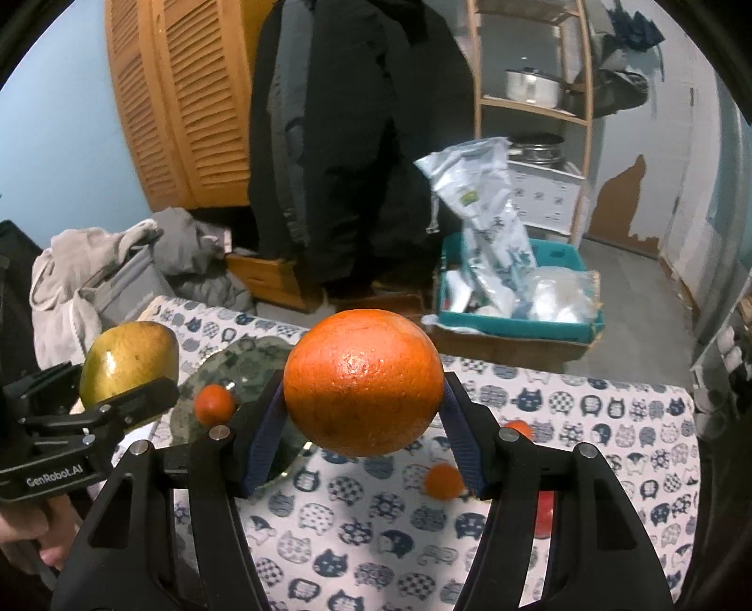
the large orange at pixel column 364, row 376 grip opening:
57 mm
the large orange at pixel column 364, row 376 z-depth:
90 mm
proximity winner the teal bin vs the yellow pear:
the yellow pear
